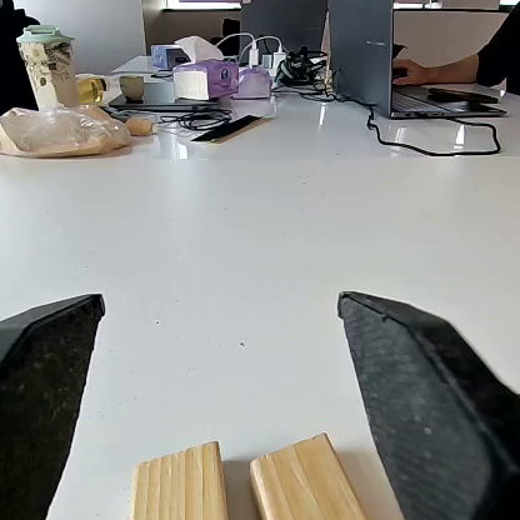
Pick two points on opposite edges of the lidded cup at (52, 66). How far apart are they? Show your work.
Actual size ≈ 7.3 cm
Edges: (26, 69), (71, 64)
Size in pixels = √((71 - 26)² + (69 - 64)²) = 45 px
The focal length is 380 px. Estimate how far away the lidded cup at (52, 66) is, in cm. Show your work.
Distance from the camera = focal length · actual size / size in pixels = 380 · 7.3 / 45 = 61.6 cm
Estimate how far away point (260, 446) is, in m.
0.174
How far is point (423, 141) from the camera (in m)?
0.584
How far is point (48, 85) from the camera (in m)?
0.641
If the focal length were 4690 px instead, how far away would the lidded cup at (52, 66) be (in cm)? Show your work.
Distance from the camera = focal length · actual size / size in pixels = 4690 · 7.3 / 45 = 760.8 cm
